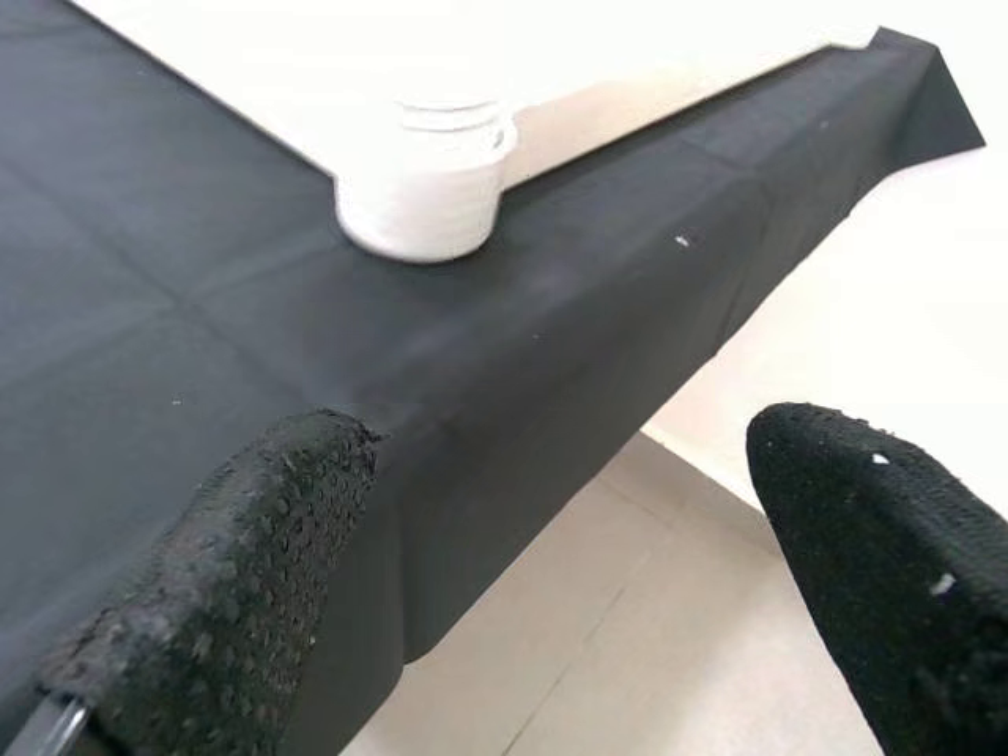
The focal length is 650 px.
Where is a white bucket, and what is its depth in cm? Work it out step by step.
Location: (418, 192)
Endpoints: (400, 258), (442, 103)
Size in pixels = √((442 - 400)² + (258 - 103)²) = 161 px
True size ≈ 4.9 cm
Depth = focal length × true size / size in pixels = 650 × 4.9 / 161 = 19.8 cm
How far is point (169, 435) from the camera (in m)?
0.154
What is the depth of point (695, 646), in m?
0.854
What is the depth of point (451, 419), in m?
0.182
